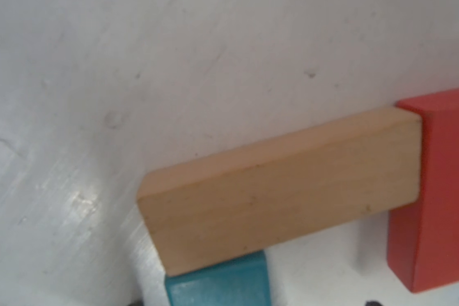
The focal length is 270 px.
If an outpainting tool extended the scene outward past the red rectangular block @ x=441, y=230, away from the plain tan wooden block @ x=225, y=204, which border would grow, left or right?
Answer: right
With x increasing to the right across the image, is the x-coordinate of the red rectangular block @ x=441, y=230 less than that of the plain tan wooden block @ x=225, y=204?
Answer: no
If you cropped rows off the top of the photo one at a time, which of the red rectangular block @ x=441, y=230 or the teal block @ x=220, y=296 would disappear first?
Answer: the red rectangular block
